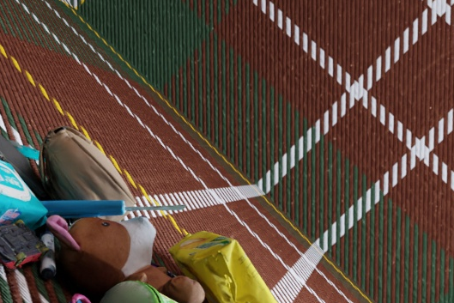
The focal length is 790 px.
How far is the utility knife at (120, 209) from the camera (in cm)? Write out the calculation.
Edges: (45, 208), (186, 208)
True size parallel to the image plane ~ 16.6 cm
Apparent size = 186 - 45 = 141 px
Depth = focal length * true size / apparent size = 790 * 16.6 / 141 = 93.0 cm
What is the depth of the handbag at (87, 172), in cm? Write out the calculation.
Edges: (42, 180), (125, 180)
True size parallel to the image plane ~ 11.1 cm
Apparent size = 125 - 42 = 83 px
Depth = focal length * true size / apparent size = 790 * 11.1 / 83 = 105.7 cm
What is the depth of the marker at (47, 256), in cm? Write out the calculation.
Edges: (47, 230), (47, 279)
True size parallel to the image plane ~ 5.8 cm
Apparent size = 279 - 230 = 49 px
Depth = focal length * true size / apparent size = 790 * 5.8 / 49 = 93.5 cm
